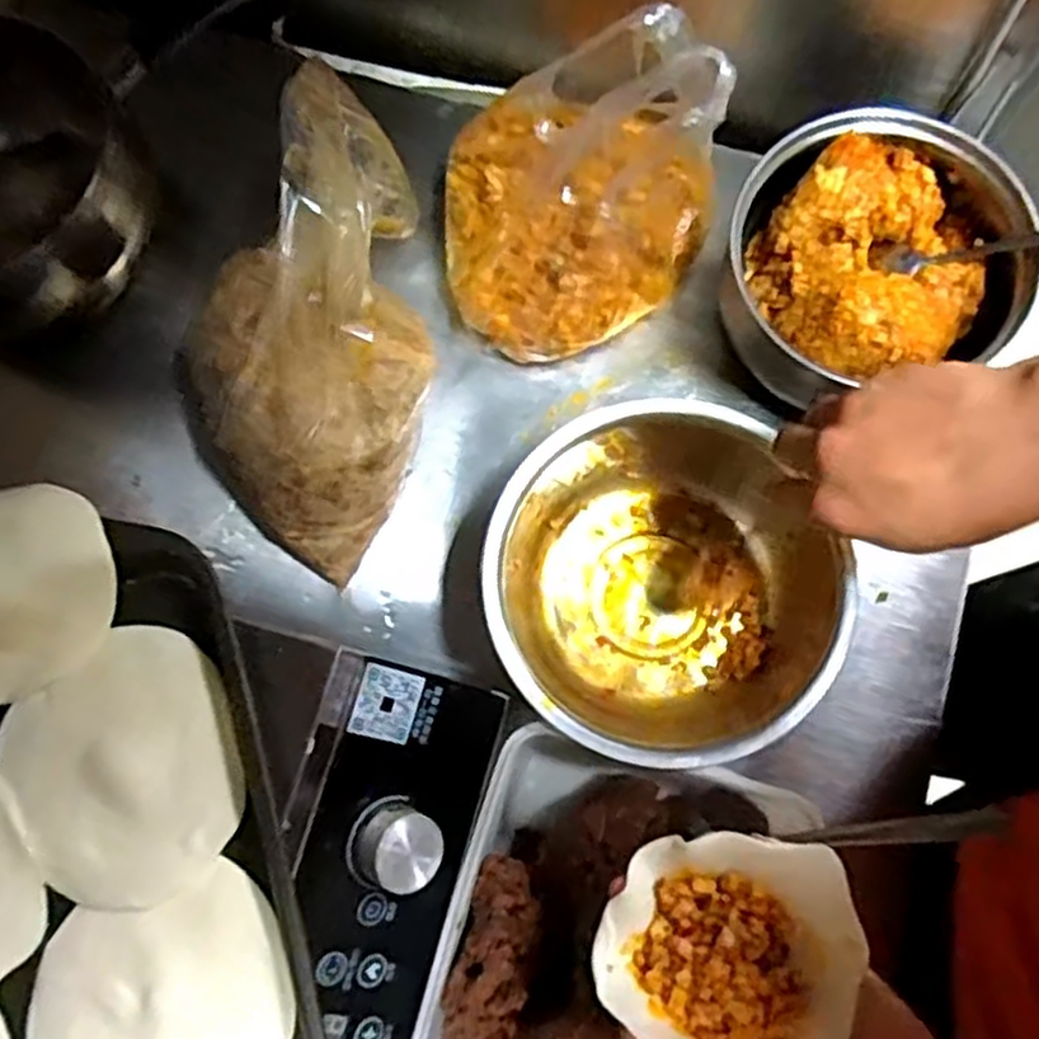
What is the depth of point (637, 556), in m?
0.516
